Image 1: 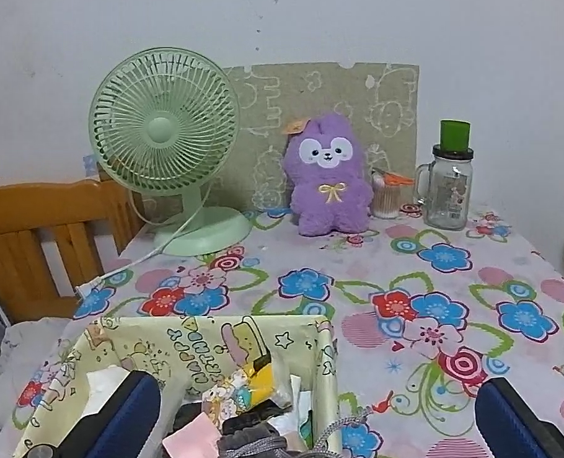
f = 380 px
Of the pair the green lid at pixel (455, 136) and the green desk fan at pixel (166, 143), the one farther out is the green lid.
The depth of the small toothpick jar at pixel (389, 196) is 67 cm.
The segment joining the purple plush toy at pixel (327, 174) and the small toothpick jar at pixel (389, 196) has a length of 13 cm.
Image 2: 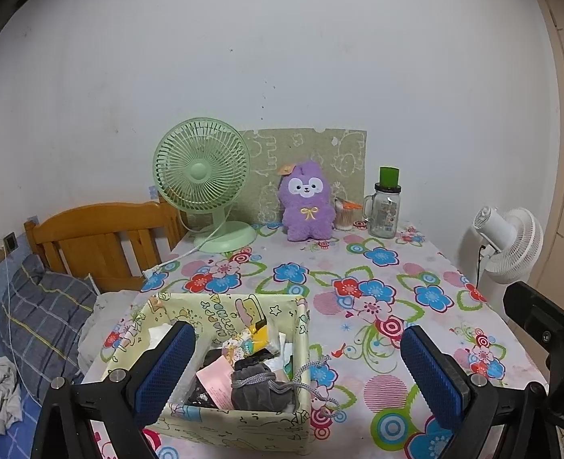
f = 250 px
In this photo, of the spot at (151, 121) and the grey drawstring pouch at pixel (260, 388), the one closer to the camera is the grey drawstring pouch at pixel (260, 388).
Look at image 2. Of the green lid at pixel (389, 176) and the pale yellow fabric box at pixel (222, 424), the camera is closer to the pale yellow fabric box.
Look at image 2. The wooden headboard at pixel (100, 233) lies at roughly 74 cm from the camera.
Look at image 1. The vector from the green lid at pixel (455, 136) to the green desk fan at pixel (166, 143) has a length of 45 cm.
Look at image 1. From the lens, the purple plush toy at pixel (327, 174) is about 62 cm away.
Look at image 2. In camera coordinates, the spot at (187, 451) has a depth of 17 cm.
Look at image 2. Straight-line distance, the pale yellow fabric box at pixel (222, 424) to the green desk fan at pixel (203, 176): 45 cm.
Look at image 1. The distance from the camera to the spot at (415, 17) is 62 cm.
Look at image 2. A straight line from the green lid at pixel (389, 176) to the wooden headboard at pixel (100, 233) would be 97 cm long.
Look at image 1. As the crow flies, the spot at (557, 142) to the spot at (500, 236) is 34 cm.
